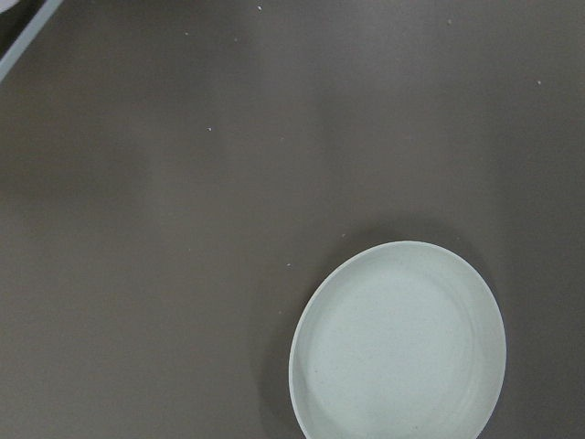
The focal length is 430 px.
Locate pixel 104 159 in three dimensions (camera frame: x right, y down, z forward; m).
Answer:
(-0.141, -0.047, 0.319)

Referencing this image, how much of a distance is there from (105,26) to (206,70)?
80 mm

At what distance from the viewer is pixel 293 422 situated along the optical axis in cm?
35.6

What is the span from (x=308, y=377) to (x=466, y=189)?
226 millimetres

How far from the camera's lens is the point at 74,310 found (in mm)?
311

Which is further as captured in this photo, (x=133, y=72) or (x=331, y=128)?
(x=331, y=128)

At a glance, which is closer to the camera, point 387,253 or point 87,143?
point 87,143

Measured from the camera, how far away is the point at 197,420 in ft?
1.093

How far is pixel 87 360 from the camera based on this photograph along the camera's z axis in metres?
0.313

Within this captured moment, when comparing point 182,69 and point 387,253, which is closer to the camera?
point 182,69

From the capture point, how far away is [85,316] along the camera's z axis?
0.313 meters

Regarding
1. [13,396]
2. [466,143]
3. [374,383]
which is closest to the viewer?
[13,396]

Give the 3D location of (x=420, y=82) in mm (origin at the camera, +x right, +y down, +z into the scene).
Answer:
(117, -128, 391)

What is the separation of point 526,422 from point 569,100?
0.330m

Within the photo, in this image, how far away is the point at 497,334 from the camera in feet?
1.260

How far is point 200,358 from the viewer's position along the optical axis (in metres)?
0.335

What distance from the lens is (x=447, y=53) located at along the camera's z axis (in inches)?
15.73

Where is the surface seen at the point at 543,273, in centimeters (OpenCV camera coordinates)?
(25.2, 5.1, 42.6)

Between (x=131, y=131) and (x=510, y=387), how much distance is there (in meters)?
0.419

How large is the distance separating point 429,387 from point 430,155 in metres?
0.213

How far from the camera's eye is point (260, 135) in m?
0.351

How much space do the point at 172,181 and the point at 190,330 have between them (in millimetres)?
117

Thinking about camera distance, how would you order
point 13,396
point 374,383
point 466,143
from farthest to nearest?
point 466,143 → point 374,383 → point 13,396
